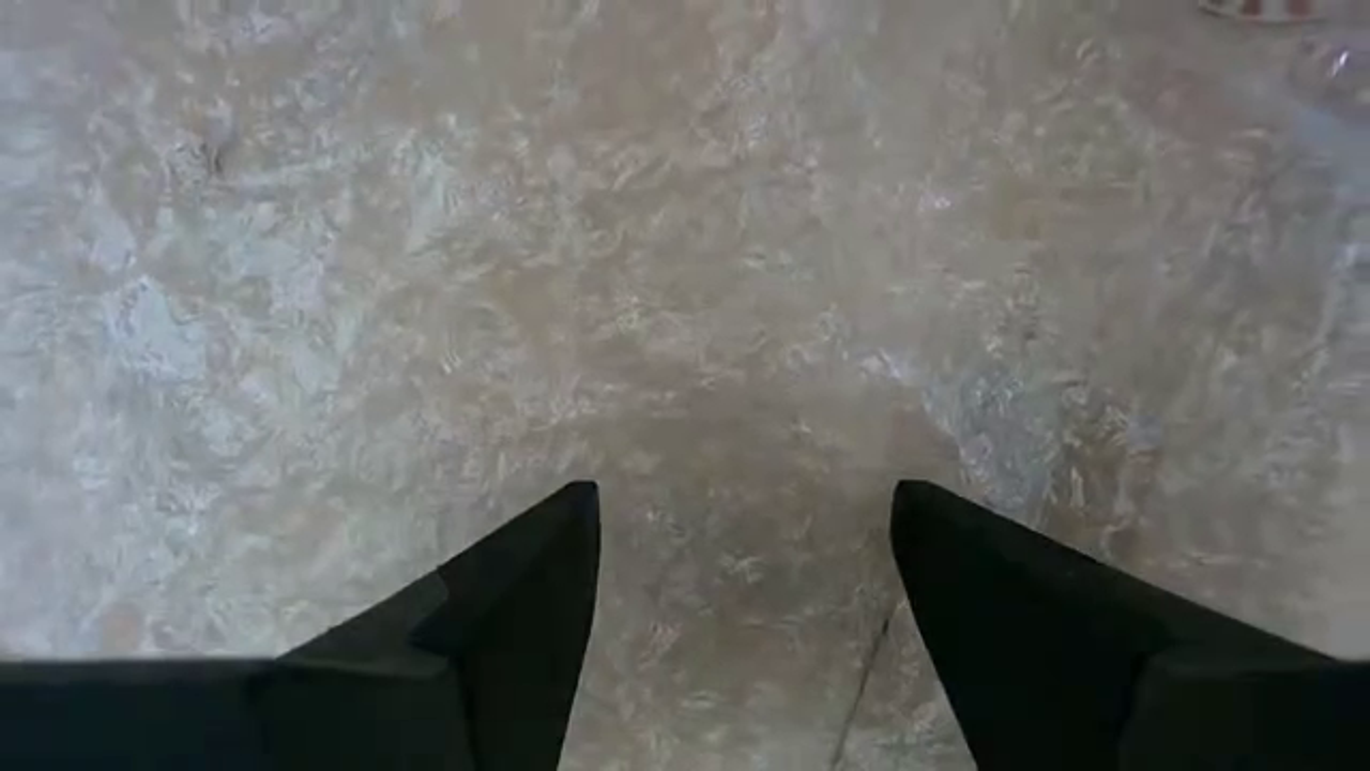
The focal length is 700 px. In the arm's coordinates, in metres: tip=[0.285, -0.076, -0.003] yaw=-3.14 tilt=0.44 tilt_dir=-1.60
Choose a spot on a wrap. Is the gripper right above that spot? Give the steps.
Wrap: pixel (1336, 69)
Where the gripper would land: (751, 514)
Error right in the picture ≈ 0.104 m
Error up in the picture ≈ 0.077 m
Picture right, in the arm's axes = (cos(yaw), sin(yaw)) = (cos(-3.14), sin(-3.14)) = (-1.000, -0.002)
Picture up, in the arm's axes = (-sin(yaw), cos(yaw)) = (0.002, -1.000)
Move = error right × picture right + error up × picture up = 0.104 × (-1.000, -0.002) + 0.077 × (0.002, -1.000) = (-0.104, -0.077) m
New position = tip + move = (0.285, -0.076) + (-0.104, -0.077) = (0.181, -0.153) m
Distance to move = √((-0.104)² + (-0.077)²) = 0.129 m
Lined up (within 0.02 m)? 0.129 ≥ 0.02, so no
